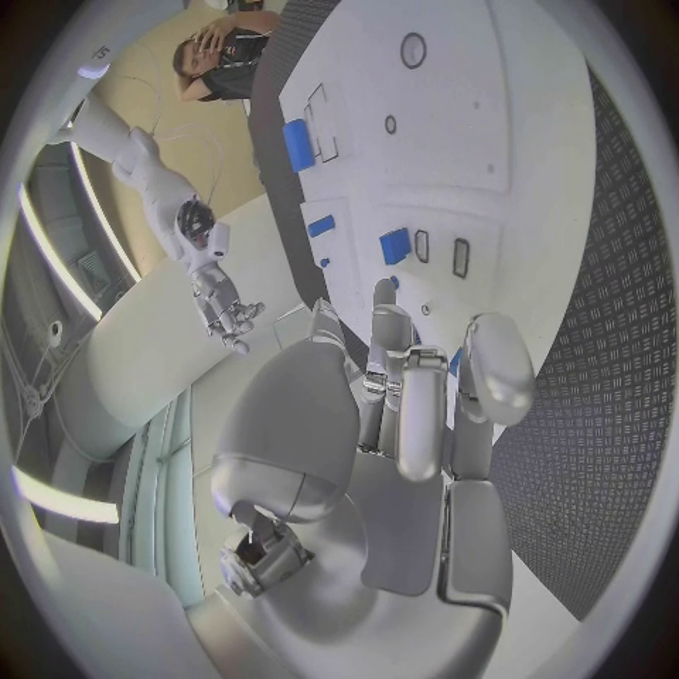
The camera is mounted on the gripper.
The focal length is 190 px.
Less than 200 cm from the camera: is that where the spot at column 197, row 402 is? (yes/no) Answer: yes
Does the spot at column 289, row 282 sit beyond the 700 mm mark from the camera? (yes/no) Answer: yes
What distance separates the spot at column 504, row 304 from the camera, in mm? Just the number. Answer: 104
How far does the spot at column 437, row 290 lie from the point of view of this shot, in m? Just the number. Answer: 0.154
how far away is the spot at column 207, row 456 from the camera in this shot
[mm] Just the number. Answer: 1062
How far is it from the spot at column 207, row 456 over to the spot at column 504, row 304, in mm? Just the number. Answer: 1568
